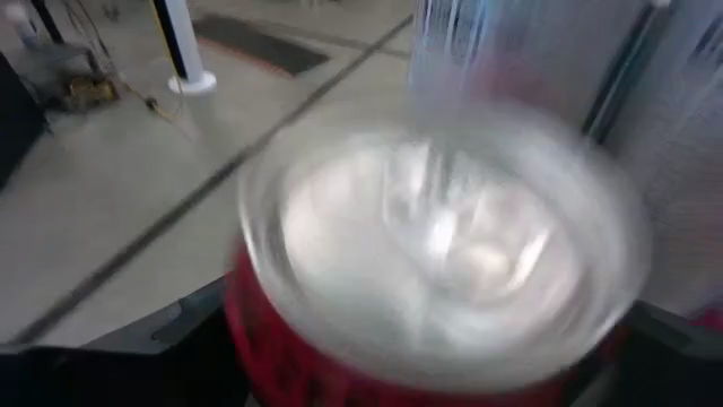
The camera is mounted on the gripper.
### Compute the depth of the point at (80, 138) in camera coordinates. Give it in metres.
1.942 m.

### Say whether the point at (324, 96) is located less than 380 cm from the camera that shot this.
Yep.

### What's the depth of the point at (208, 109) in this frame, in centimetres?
219.4 cm.

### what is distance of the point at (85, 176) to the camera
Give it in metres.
1.728 m.

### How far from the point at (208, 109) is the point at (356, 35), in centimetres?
150.0 cm.

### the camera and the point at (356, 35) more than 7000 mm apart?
Nope.

